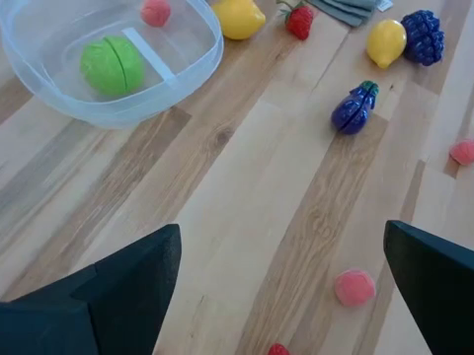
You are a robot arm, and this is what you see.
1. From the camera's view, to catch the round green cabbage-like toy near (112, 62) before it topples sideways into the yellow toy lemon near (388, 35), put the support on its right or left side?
right
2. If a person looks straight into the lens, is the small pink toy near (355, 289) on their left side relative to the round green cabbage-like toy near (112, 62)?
yes
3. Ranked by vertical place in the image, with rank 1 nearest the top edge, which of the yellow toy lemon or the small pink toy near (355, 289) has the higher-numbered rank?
the small pink toy
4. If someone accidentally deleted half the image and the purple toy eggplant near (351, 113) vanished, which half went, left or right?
right
